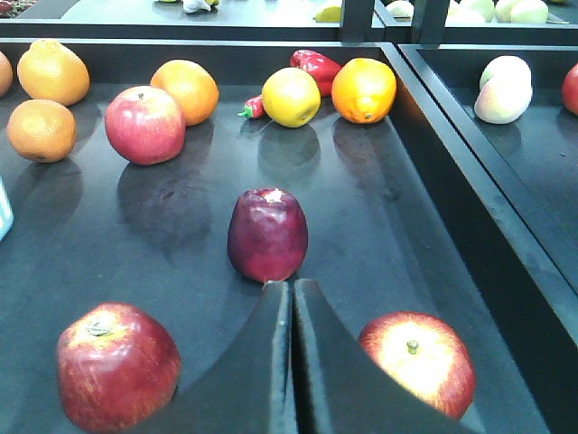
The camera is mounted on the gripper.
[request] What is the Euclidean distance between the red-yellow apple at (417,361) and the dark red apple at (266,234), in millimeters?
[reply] About 158mm.
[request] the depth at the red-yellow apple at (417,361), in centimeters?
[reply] Depth: 27.6cm.
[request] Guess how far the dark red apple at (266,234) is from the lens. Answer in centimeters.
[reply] The camera is 37.8cm from the dark red apple at (266,234).
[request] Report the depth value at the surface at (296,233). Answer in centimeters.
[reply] I'd say 39.1cm.
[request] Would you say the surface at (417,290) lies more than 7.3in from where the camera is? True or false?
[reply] true
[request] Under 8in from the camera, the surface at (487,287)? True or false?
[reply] false
